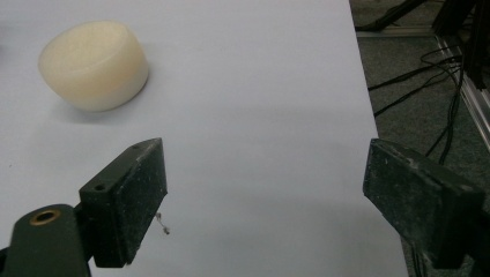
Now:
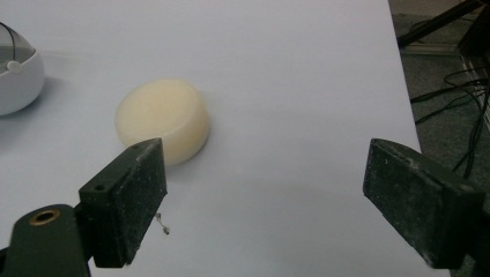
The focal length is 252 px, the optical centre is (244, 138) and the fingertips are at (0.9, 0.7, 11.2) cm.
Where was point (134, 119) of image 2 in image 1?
[59, 55]
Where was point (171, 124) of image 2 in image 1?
[96, 58]
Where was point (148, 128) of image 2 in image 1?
[72, 64]
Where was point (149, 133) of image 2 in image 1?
[74, 69]
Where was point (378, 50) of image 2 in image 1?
out of view
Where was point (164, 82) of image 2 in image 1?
[95, 23]
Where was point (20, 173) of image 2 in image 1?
out of view
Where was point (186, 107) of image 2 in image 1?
[114, 43]
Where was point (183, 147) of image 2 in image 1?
[111, 83]
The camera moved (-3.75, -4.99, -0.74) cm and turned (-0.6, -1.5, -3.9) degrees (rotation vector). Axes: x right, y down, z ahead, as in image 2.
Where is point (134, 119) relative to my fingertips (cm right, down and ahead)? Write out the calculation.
Match in image 1: (59, 55)
Lens distortion: small
Without the rotation = (59, 55) rotated by (0.6, 1.5, 3.9) degrees = (74, 42)
Parallax in y = 42 - 119 = -77 px
Pixels from centre = 42 - 138 = -96 px
Depth = (focal length * move down - pixels from centre * move ahead) / parallax = (252 * (-4.99) - (-96) * (-0.74)) / (-77) = (-1257.48 - 71.04) / (-77) = -1328.52 / (-77) = 17.3 cm
Right of the camera = (x - centre x) * depth / focal length = (134 - 244) * 17.3 / 252 = -7.6 cm
Down from the camera = (y - centre y) * depth / focal length = (119 - 138) * 17.3 / 252 = -1.3 cm
Offset = (right, down, depth) - fingertips = (-7.6, -1.3, 17.3) - (0.9, 0.7, 11.2) = (-8.5, -2.0, 6.1) cm
Between the fingers? no
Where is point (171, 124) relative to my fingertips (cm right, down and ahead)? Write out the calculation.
Match in image 1: (96, 58)
Lens distortion: small
Without the rotation = (96, 58) rotated by (0.6, 1.5, 3.9) degrees = (110, 47)
Parallax in y = 47 - 124 = -77 px
Pixels from centre = 47 - 138 = -91 px
Depth = (focal length * move down - pixels from centre * move ahead) / parallax = (252 * (-4.99) - (-91) * (-0.74)) / (-77) = (-1257.48 - 67.34) / (-77) = -1324.82 / (-77) = 17.2 cm
Right of the camera = (x - centre x) * depth / focal length = (171 - 244) * 17.2 / 252 = -5.0 cm
Down from the camera = (y - centre y) * depth / focal length = (124 - 138) * 17.2 / 252 = -1.0 cm
Offset = (right, down, depth) - fingertips = (-5.0, -1.0, 17.2) - (0.9, 0.7, 11.2) = (-5.9, -1.7, 6.0) cm
Between the fingers? no
